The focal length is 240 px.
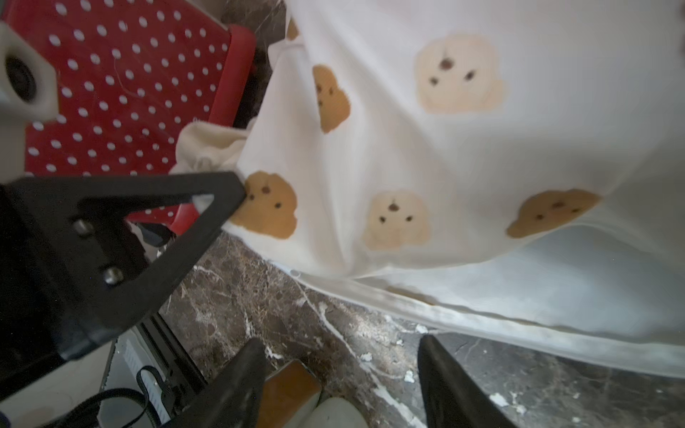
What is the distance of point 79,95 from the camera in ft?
0.731

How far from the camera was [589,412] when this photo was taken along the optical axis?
0.147 meters

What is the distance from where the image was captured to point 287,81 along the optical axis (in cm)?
14.5

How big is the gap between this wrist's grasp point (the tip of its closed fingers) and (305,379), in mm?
179

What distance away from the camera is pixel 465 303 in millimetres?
174

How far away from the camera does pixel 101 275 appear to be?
94 mm

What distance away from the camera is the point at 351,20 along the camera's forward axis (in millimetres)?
114

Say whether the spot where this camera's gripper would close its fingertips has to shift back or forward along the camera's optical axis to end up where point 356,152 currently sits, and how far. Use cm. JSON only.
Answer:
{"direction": "forward", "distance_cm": 2.4}

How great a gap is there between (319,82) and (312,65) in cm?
1.2

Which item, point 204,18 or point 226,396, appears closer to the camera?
point 226,396

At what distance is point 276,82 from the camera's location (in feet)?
0.480

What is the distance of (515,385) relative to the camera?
16.6cm

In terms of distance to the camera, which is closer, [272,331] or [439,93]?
[439,93]

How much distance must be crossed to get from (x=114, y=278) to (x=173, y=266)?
0.78 inches

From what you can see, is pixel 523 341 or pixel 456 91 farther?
pixel 523 341

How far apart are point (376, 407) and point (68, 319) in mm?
221

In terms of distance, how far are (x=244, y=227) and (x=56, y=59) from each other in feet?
0.810

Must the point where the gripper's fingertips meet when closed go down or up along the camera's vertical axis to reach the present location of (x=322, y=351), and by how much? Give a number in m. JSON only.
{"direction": "down", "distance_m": 0.082}

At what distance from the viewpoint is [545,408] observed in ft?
0.517

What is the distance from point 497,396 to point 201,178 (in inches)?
9.23

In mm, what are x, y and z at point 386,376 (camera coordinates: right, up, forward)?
(41, -134, 211)

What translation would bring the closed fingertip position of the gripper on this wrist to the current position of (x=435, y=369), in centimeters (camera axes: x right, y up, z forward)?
(3.1, 0.3, -1.6)

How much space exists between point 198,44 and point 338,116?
9.60 inches

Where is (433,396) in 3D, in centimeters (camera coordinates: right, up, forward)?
(3.2, -5.9, 8.2)

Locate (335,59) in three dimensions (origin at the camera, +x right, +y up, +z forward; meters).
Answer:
(-0.002, 0.073, 0.121)

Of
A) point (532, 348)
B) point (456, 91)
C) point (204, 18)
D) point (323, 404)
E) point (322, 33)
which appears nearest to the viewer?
point (456, 91)

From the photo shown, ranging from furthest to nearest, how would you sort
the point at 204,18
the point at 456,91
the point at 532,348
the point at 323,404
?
the point at 204,18 > the point at 323,404 > the point at 532,348 > the point at 456,91
